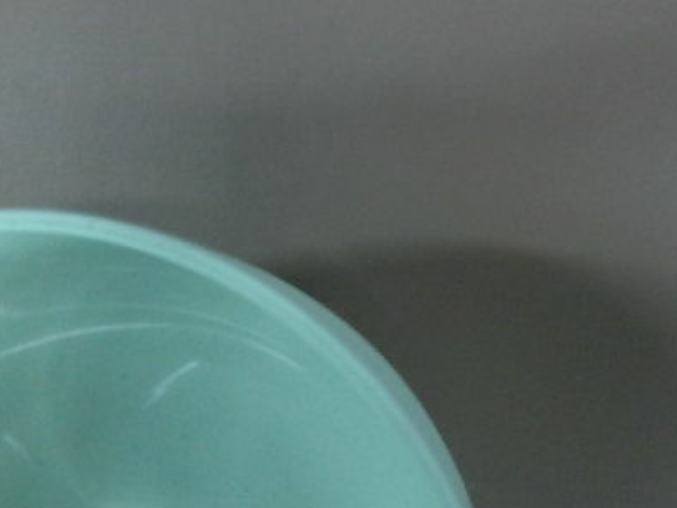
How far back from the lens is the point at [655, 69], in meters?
Depth: 0.169 meters.
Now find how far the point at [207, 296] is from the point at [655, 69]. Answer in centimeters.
10.8 centimeters
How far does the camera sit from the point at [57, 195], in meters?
About 0.197 meters from the camera.
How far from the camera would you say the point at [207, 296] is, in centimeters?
I'd estimate 17.1 centimeters.
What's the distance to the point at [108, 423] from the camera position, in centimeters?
Estimated at 18.3 centimeters.
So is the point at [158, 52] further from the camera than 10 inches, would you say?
no
